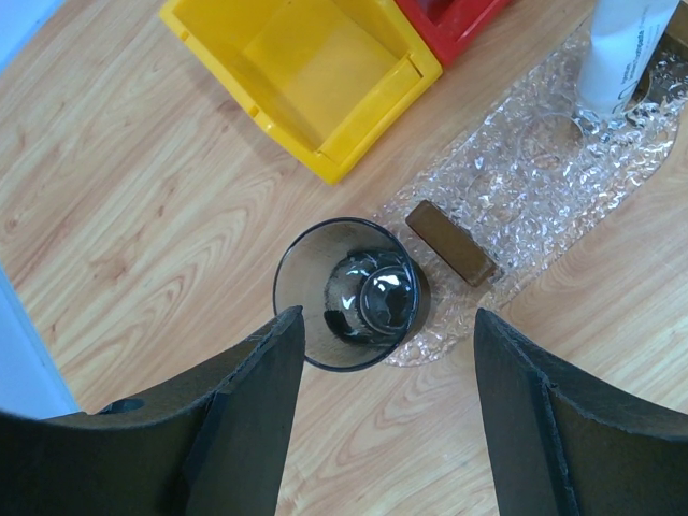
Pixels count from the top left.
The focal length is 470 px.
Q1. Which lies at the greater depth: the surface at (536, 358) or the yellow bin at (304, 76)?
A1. the yellow bin at (304, 76)

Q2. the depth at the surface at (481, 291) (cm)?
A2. 32.9 centimeters

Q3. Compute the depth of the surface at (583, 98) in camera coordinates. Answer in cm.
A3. 25.7 centimeters

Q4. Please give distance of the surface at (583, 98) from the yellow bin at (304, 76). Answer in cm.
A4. 23.4 centimeters

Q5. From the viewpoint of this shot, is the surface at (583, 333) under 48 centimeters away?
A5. yes

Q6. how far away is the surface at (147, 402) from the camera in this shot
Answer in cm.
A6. 7.7 centimeters

